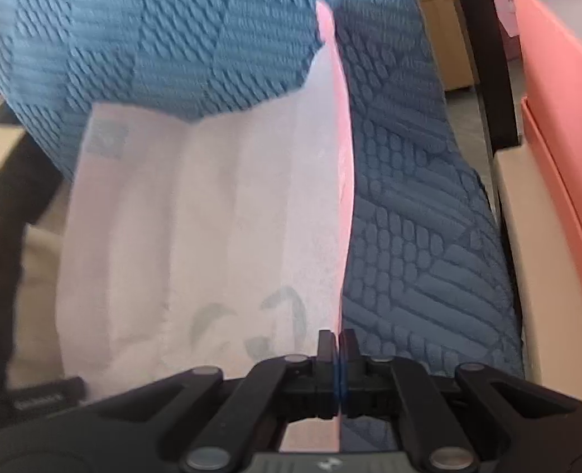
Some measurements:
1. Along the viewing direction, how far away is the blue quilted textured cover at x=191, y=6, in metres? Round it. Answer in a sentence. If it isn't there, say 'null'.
The z-distance from the camera to the blue quilted textured cover at x=191, y=6 is 0.25 metres.
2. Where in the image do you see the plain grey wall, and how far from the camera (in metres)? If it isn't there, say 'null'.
null
